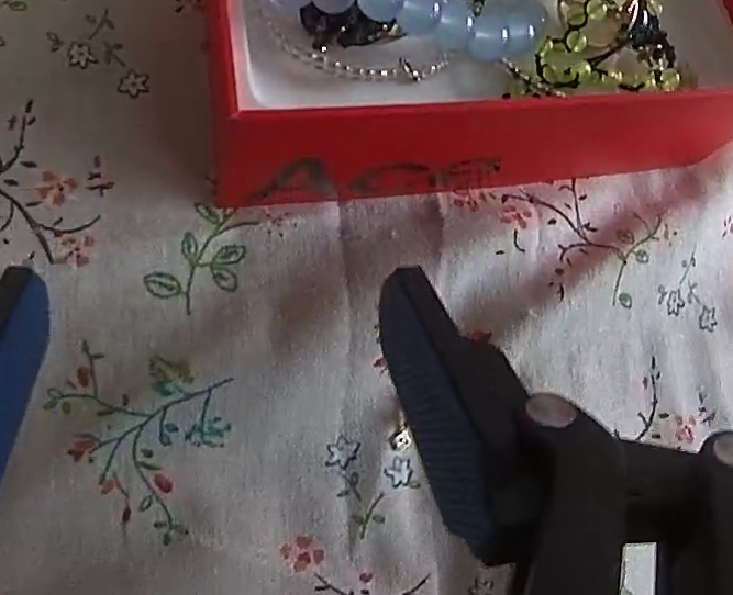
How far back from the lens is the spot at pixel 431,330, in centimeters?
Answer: 10.3 cm
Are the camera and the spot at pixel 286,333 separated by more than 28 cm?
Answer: no
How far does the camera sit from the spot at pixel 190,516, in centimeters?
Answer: 16.2 cm
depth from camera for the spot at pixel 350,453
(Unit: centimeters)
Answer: 17.8 cm
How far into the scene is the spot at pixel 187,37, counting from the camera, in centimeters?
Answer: 19.0 cm
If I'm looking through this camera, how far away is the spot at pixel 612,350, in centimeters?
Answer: 20.3 cm
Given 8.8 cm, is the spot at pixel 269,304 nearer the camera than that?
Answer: no
